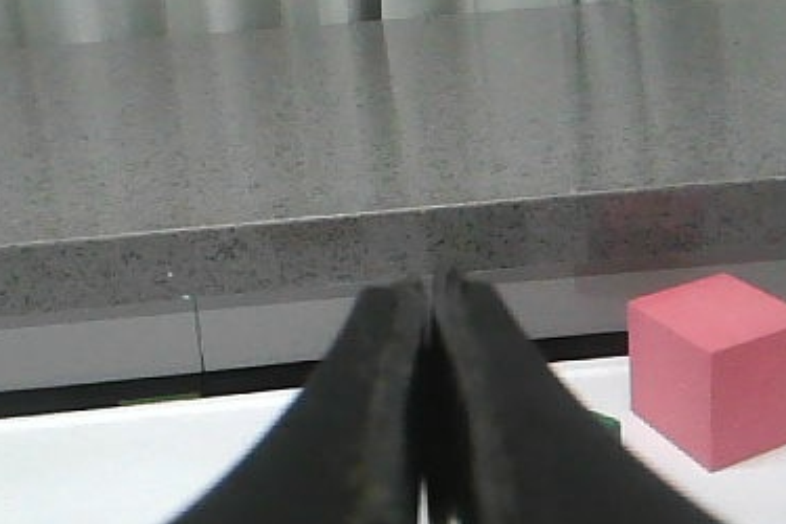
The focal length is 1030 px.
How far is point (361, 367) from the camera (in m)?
0.10
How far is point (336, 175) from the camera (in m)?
0.60
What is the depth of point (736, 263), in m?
0.55
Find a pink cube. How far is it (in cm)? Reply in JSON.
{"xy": [719, 348], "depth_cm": 44.6}
